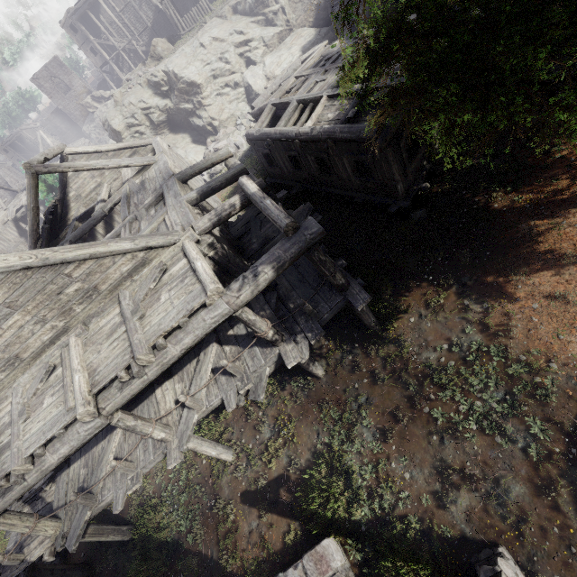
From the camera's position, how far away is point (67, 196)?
17.9 m

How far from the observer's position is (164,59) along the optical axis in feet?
82.5

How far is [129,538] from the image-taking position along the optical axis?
1027cm

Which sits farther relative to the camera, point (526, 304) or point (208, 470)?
point (208, 470)

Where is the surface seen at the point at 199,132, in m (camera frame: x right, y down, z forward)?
(-7.66, -13.50, 24.89)

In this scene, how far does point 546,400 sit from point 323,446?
19.0ft

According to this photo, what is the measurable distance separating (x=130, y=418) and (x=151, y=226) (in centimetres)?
598

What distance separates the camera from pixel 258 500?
29.3 ft

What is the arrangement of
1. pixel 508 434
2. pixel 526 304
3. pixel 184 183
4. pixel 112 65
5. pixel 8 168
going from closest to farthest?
pixel 508 434
pixel 526 304
pixel 184 183
pixel 112 65
pixel 8 168

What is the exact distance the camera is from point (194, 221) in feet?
26.9

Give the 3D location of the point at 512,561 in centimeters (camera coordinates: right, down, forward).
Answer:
(413, 503, 532)

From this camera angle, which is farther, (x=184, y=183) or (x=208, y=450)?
(x=184, y=183)

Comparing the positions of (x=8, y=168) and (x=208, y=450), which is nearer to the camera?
(x=208, y=450)

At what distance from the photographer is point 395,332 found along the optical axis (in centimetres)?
937

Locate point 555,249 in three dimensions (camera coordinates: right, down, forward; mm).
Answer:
(7550, -1108, 8148)

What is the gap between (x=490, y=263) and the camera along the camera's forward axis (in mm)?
8867

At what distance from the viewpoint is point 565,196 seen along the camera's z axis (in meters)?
8.69

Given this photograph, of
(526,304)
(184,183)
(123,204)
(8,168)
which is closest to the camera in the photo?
(526,304)

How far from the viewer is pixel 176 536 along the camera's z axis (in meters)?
9.84

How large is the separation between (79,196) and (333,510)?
2120cm

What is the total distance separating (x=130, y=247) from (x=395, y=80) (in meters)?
10.2

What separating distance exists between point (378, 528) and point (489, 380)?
15.4ft

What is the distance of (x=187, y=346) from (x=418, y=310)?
23.3 feet
